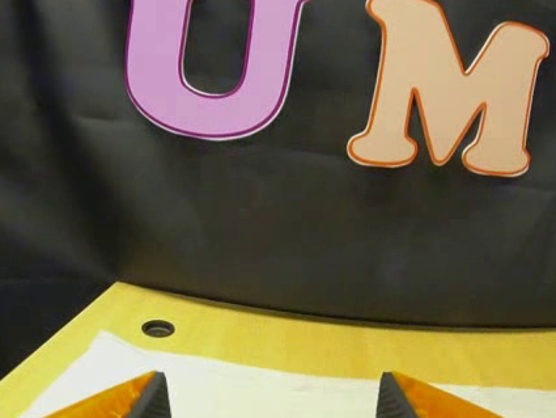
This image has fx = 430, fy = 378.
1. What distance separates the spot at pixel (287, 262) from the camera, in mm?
651 mm or so.
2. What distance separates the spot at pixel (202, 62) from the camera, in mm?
563 mm or so.
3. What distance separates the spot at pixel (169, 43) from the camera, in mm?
555 mm or so.
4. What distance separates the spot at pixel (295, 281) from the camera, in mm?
658 mm or so.
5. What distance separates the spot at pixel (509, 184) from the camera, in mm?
580 mm or so.
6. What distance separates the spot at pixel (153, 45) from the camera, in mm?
556 mm or so.
